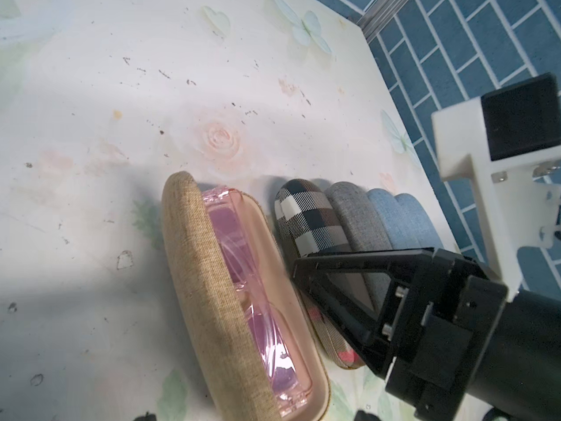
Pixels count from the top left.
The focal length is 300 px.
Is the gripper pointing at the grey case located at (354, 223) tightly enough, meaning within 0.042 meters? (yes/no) No
